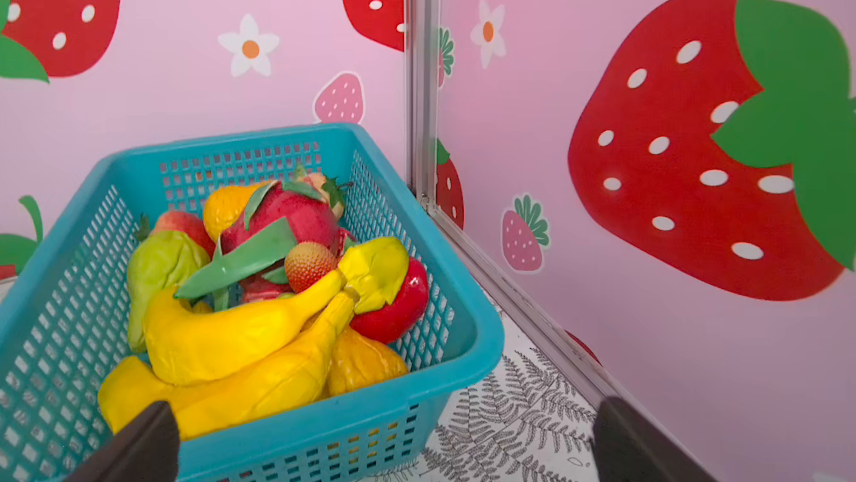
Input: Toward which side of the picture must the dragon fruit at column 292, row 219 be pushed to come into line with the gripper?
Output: right
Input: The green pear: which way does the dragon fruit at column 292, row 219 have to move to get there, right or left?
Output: left
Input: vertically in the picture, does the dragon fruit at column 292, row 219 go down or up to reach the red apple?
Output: down
